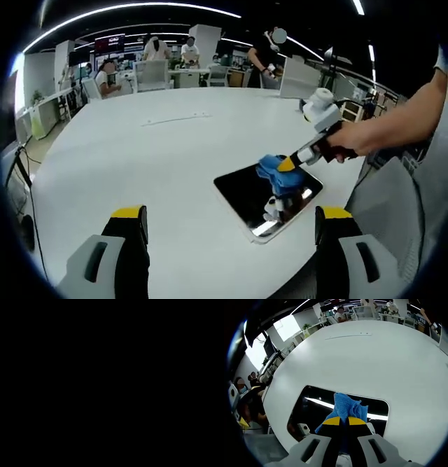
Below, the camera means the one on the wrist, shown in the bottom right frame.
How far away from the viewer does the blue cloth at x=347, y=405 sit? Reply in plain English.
From the viewpoint of this photo, the blue cloth at x=347, y=405 is 10.6 cm away.
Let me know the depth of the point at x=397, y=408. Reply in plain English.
The estimated depth of the point at x=397, y=408 from the camera is 10.7 cm.
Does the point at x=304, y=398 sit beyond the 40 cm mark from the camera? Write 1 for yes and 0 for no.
0
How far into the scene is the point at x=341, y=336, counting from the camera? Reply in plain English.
From the lens, the point at x=341, y=336 is about 38.1 cm away.
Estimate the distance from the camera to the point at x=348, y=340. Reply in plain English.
The z-distance from the camera to the point at x=348, y=340 is 31.3 cm.
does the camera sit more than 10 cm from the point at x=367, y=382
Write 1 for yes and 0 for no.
1
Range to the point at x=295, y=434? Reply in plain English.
Relative to the camera, the point at x=295, y=434 sits at a depth of 12.7 cm.
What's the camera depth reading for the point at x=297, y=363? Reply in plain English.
The distance from the camera to the point at x=297, y=363 comes out to 33.9 cm.
